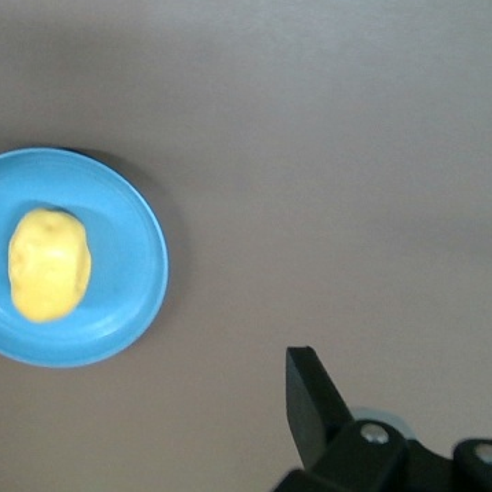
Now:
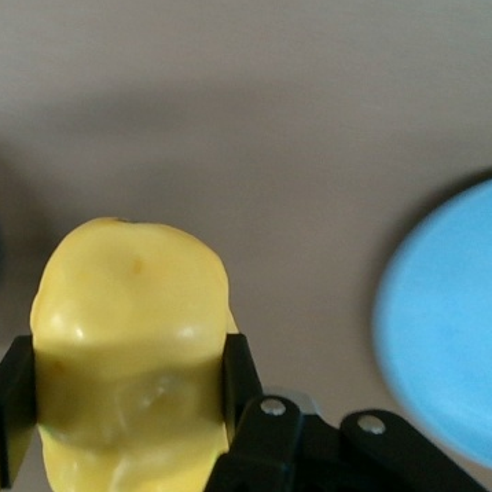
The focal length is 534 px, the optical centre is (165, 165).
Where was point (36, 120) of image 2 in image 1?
out of view
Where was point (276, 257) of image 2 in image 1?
out of view
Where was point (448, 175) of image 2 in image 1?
[7, 137]
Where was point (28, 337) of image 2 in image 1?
on the gripper
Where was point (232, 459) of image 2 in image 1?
on the gripper
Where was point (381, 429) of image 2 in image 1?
on the gripper
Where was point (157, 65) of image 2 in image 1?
out of view
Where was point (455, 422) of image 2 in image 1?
out of view
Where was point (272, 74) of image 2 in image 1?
out of view
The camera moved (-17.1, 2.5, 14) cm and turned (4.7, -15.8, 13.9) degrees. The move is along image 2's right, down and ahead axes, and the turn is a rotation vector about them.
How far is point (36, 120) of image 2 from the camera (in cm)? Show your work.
In image 1: out of view, so can't triangulate
Depth: about 37.3 cm
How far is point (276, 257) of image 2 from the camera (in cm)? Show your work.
In image 1: out of view, so can't triangulate
Depth: about 35.1 cm
